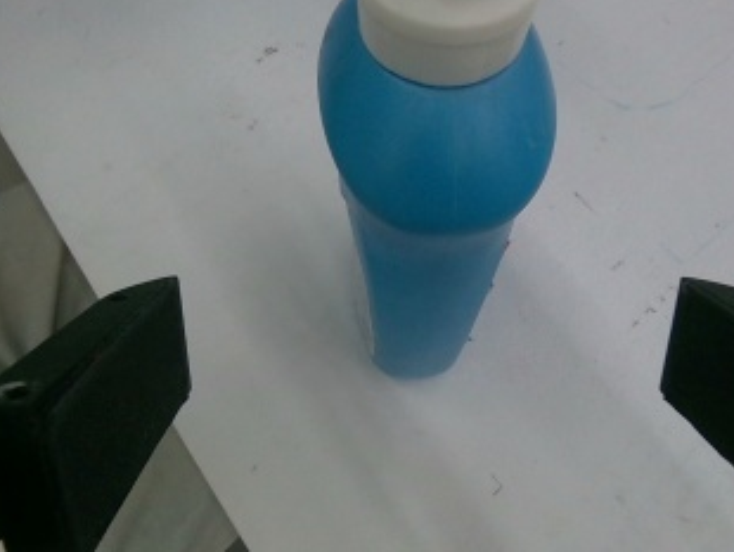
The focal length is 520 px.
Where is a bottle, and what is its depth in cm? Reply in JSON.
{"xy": [432, 183], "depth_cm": 10.1}
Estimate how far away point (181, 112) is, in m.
0.311
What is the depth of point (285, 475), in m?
0.231
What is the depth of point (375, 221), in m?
0.110
